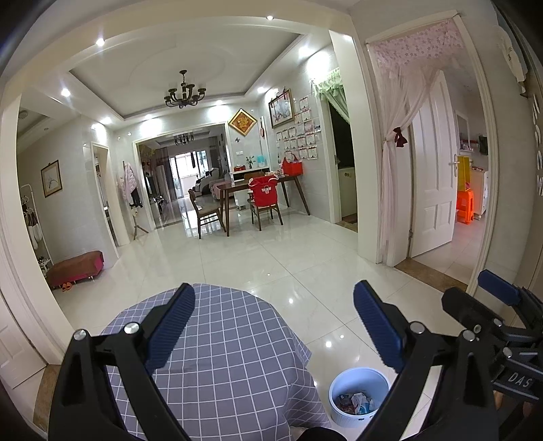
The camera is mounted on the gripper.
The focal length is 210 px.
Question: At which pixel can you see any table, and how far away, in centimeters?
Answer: (230, 356), 36 centimeters

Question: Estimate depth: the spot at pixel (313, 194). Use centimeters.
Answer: Roughly 326 centimeters from the viewpoint.

